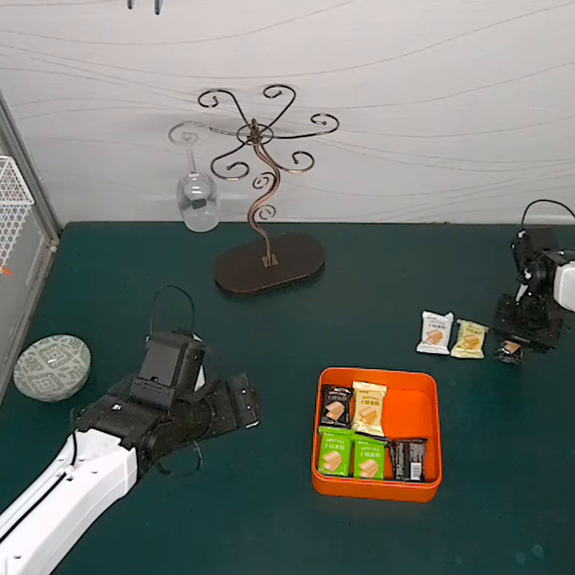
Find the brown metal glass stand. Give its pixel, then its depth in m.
(294, 262), 1.162 m
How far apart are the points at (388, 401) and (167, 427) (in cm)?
45.9
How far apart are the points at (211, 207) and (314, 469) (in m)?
0.436
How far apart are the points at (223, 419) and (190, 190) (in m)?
0.386
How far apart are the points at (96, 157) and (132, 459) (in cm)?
72.6
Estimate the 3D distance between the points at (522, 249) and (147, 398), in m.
0.565
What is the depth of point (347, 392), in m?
0.962
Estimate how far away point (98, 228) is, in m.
1.249
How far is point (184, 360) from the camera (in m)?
0.664
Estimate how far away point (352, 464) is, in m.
0.884
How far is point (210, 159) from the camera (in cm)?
85.7
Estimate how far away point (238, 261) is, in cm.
116.0
